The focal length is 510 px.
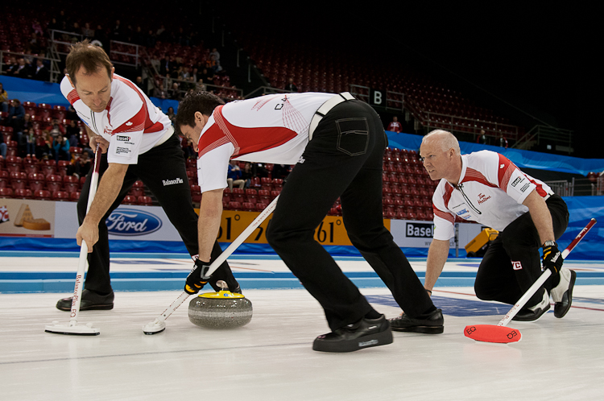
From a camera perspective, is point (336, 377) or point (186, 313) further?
point (186, 313)

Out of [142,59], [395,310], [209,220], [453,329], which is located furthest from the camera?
[142,59]

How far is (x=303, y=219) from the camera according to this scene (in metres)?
1.88

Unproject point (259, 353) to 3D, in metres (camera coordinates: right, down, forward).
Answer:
(-0.16, 0.58, 1.92)

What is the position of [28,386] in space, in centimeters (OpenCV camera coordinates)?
(-75, 51, 139)

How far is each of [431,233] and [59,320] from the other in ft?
38.1

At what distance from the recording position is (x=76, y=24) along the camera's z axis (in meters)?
13.7

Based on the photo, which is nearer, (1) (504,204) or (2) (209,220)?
(2) (209,220)

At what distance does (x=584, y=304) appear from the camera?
13.0 feet

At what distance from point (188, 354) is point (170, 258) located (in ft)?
23.8

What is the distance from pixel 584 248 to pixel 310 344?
13.4 metres

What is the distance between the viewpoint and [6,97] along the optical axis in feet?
36.0

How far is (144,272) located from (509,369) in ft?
12.6

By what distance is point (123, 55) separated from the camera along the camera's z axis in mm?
14102

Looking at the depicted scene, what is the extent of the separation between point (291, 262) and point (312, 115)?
0.62 metres

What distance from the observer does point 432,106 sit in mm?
20000

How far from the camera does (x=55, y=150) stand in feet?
34.9

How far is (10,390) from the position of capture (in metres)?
1.35

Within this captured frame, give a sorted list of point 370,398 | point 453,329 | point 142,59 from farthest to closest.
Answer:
point 142,59 > point 453,329 > point 370,398

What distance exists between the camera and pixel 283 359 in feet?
5.97

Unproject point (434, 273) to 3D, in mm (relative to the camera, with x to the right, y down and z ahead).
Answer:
(802, 441, 3064)

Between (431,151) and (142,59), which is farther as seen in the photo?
(142,59)

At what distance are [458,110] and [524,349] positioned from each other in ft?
64.6
